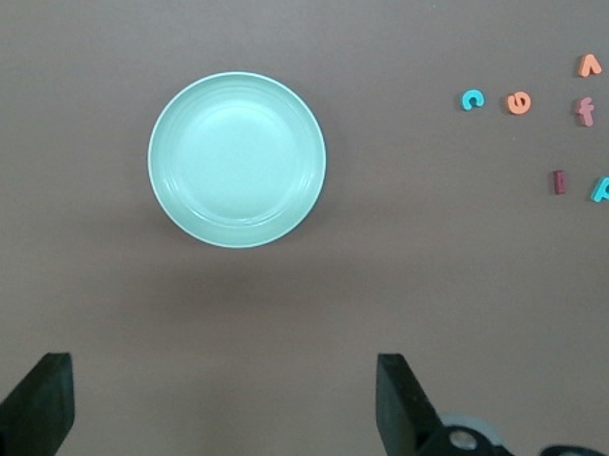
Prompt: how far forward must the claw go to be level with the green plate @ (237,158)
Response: 43.2 centimetres

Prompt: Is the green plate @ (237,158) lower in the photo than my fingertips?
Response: no

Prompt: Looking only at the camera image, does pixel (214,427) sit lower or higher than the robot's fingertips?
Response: lower

